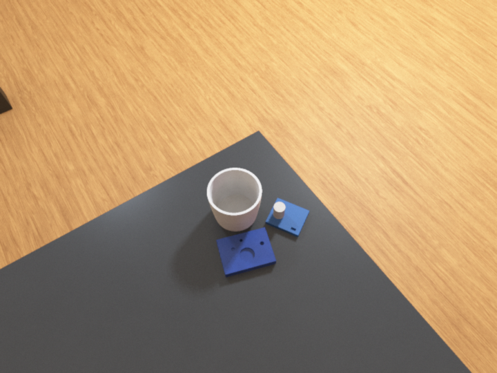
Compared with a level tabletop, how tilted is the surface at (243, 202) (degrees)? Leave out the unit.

0

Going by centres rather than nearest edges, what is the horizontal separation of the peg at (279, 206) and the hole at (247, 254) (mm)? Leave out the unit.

110

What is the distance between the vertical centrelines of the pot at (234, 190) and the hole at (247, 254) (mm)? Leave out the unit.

102

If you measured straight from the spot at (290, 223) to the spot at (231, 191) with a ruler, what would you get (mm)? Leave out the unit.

140

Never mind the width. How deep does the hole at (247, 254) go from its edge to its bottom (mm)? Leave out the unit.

4

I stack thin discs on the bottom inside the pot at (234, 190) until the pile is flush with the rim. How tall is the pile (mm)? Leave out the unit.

82

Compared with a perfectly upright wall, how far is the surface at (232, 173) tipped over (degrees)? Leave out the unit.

4

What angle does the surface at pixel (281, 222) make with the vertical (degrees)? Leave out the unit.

89

